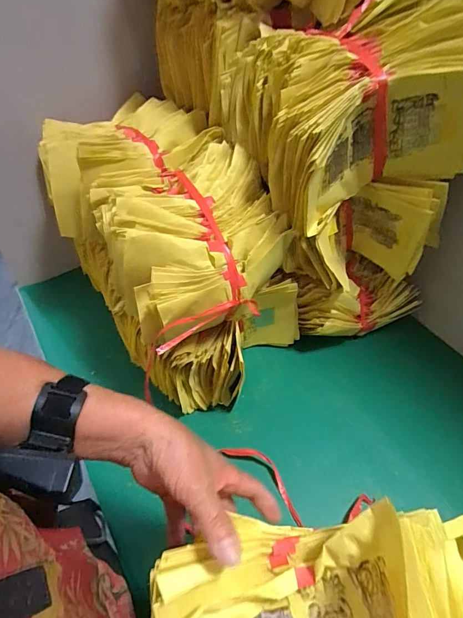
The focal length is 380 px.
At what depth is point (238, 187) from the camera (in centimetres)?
46.0

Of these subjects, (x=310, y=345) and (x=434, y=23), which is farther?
(x=310, y=345)

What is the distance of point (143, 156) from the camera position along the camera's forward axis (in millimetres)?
506

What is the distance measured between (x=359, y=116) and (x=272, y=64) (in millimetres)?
107

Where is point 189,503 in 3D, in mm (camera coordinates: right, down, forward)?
(-32, 147, 269)

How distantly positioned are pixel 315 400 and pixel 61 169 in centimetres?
49.5

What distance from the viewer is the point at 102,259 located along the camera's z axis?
24.61 inches

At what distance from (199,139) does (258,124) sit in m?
0.082

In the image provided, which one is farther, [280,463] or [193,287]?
[280,463]

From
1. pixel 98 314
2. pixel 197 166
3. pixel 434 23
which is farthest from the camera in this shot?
pixel 98 314

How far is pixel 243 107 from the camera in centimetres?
49.0

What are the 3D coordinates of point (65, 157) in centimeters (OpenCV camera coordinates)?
(-21.8, -19.4, 49.9)

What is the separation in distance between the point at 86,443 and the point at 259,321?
1.197 ft

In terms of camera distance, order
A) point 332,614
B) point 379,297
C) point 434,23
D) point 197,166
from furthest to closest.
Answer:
point 379,297, point 197,166, point 434,23, point 332,614

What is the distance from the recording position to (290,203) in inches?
17.96

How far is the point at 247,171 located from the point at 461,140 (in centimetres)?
23.3

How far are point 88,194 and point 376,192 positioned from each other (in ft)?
1.232

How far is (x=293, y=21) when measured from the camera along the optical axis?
0.517m

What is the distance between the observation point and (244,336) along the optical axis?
0.611 meters

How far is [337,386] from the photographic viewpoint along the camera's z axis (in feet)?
1.993

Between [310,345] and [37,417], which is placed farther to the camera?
[310,345]

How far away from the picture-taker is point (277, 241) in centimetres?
46.0

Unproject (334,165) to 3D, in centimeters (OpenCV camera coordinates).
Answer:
(11.5, -15.9, 45.6)
